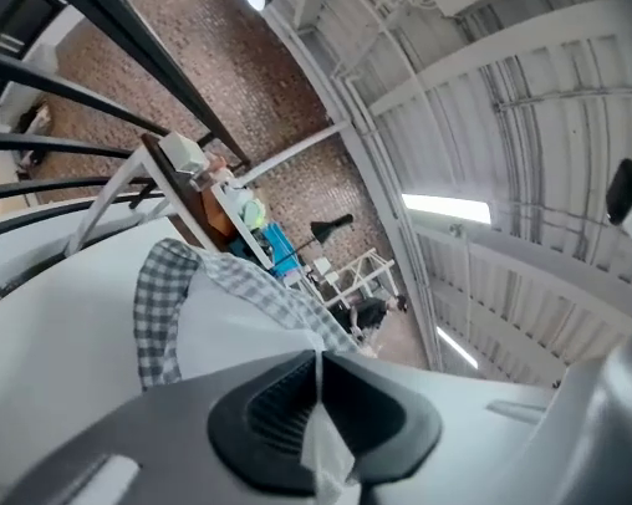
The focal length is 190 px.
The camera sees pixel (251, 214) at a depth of 0.7 meters.
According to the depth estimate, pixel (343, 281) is 3.5 meters from the camera.
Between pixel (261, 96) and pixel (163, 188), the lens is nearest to pixel (163, 188).
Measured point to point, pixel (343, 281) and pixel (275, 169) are 2.2 meters apart.
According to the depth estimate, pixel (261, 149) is 2.5 meters from the camera.
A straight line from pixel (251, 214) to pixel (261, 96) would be 2.7 meters long.
